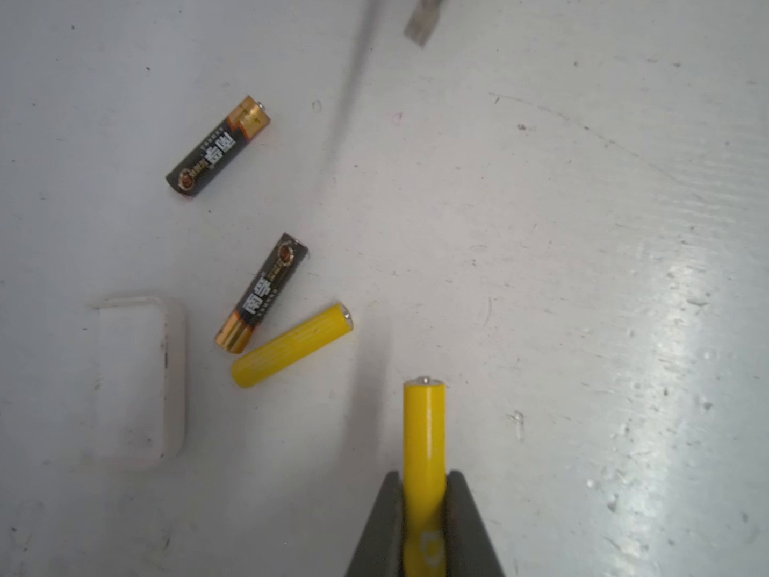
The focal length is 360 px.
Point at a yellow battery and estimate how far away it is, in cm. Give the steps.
Position in the image: (302, 340)
Opposite edges: (234, 378), (349, 314)
Apparent size = sqrt((349 - 234)^2 + (378 - 314)^2) = 132 px
Actual size ≈ 4.5 cm
Distance = focal length * actual size / apparent size = 360 * 4.5 / 132 = 12.3 cm
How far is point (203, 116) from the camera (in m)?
0.149
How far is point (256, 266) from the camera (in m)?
0.138
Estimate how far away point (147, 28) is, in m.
0.158
